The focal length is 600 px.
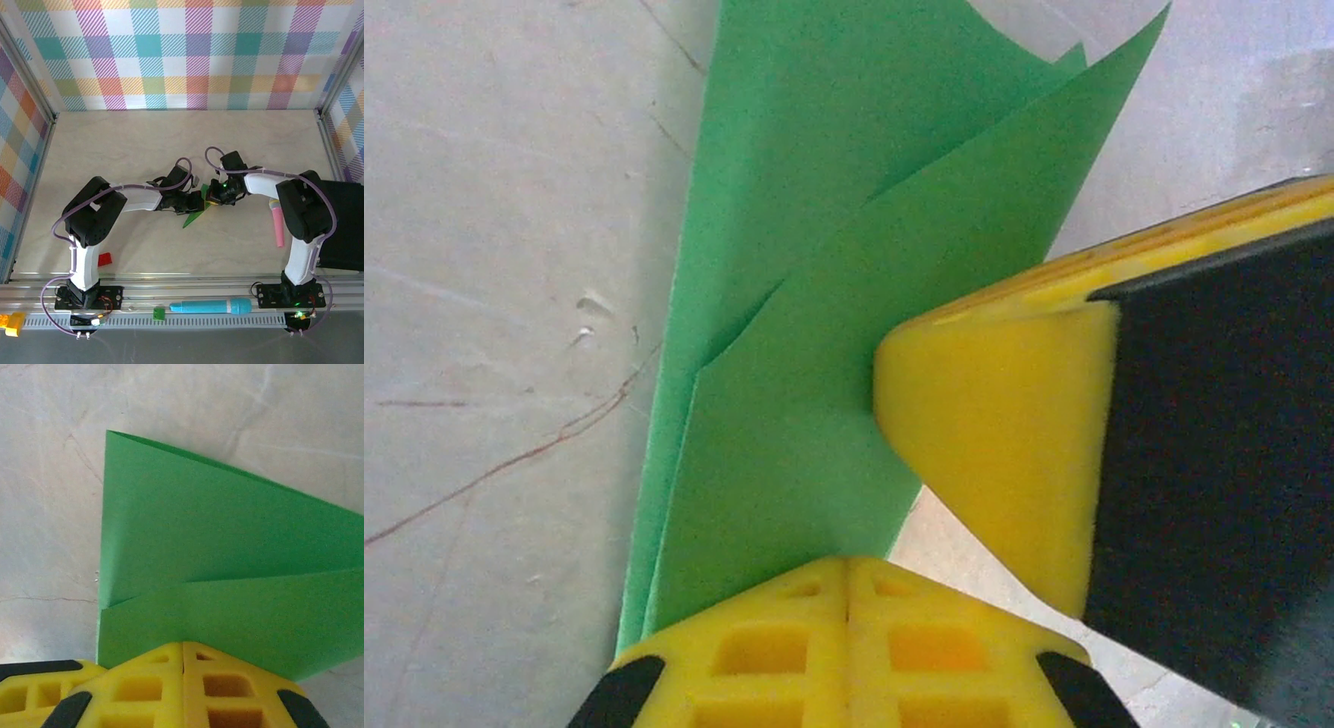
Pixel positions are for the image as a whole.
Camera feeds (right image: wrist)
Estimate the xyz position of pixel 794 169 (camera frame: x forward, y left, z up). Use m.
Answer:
(0.074, 0.006, 0.024)

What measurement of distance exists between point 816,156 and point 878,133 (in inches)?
0.44

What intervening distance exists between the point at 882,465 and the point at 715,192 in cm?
4.8

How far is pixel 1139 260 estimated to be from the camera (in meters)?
0.062

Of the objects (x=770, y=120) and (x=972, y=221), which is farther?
(x=972, y=221)

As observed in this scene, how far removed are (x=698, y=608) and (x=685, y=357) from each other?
3.3cm

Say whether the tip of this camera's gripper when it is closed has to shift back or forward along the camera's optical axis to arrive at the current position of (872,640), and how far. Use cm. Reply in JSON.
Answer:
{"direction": "back", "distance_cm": 2.7}

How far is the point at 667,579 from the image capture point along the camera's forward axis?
0.238ft

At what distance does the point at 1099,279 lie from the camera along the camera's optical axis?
0.200 feet

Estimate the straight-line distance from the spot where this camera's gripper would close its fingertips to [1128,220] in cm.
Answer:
10.3

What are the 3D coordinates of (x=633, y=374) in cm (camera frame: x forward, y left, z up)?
(6.9, 2.4, -0.1)

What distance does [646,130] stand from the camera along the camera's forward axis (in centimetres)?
6.5

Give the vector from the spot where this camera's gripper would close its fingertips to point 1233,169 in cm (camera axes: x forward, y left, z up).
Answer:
(7.6, -11.2, 9.2)

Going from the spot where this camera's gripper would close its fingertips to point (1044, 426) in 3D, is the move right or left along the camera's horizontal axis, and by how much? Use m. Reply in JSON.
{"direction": "right", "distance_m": 0.020}

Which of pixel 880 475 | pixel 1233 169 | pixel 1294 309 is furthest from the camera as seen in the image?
pixel 1233 169

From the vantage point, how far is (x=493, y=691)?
64mm

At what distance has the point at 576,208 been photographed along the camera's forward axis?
62 mm

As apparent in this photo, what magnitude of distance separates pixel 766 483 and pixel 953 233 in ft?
0.152

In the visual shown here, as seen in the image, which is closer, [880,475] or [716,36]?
[716,36]

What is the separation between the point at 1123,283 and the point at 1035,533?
2.7 cm

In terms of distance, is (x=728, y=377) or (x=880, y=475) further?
(x=880, y=475)

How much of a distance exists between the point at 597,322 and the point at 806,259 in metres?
0.027

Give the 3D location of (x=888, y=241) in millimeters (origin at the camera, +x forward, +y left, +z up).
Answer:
(84, -7, 17)

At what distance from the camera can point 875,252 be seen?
8.3 cm

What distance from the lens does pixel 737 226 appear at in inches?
2.78

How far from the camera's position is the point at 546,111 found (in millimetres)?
59

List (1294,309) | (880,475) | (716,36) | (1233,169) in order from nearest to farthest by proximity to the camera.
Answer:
(1294,309) < (716,36) < (880,475) < (1233,169)
